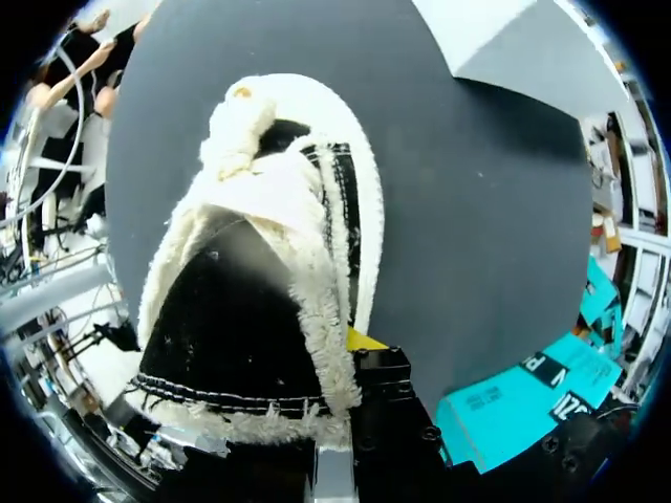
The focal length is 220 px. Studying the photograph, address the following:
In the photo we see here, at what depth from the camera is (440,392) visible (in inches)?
7.81

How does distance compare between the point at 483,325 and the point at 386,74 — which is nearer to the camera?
the point at 386,74

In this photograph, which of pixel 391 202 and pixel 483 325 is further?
pixel 483 325

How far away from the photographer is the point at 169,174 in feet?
0.490

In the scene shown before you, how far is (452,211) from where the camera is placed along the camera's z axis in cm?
16.2

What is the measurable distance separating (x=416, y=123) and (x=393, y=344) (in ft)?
0.619

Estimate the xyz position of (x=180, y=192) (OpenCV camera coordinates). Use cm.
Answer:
(-13.3, -4.8, 15.3)

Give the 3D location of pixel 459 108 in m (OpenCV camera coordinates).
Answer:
(0.109, -0.124, 0.146)

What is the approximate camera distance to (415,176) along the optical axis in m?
0.157

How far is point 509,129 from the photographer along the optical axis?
148 mm

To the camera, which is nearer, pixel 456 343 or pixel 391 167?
pixel 391 167

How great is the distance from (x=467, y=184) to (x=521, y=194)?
7.6 centimetres

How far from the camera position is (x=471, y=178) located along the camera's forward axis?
0.516 feet

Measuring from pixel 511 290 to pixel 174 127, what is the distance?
1.213ft

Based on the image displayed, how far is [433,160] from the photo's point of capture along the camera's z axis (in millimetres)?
155

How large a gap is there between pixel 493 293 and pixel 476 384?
0.126 m

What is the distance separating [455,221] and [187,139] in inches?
9.46

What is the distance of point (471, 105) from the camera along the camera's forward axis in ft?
0.475

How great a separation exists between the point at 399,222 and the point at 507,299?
0.153 m

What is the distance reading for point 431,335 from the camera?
0.182m

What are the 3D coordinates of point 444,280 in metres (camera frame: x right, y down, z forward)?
(0.091, 0.027, 0.172)
